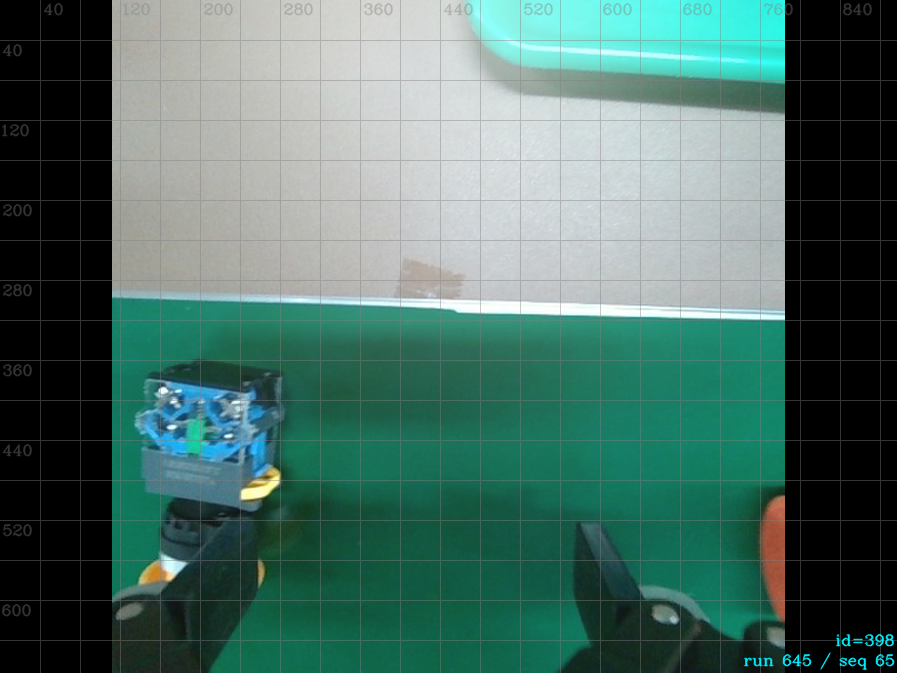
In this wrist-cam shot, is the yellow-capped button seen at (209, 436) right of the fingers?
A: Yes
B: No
B
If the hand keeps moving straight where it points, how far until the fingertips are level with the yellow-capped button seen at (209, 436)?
0.4in
